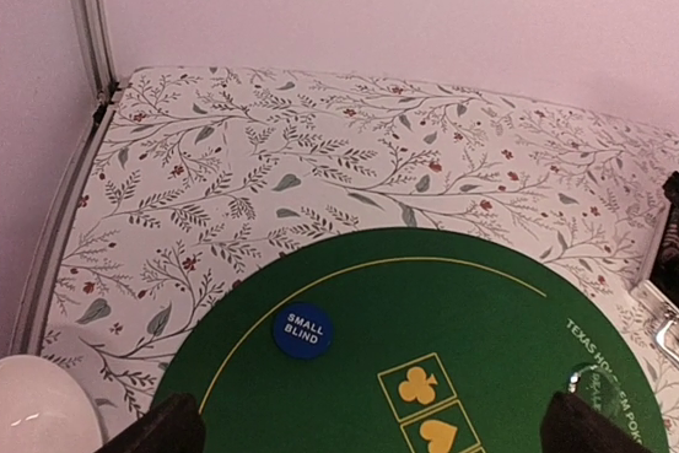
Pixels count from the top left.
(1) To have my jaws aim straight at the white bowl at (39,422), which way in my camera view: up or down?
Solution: down
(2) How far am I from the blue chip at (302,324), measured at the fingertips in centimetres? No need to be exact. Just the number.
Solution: 24
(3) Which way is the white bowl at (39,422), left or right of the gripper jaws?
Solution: left
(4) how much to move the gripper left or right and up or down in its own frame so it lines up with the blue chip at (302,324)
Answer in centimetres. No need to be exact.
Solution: 6 left, 14 down
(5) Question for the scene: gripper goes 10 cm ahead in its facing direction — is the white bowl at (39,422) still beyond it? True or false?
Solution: false
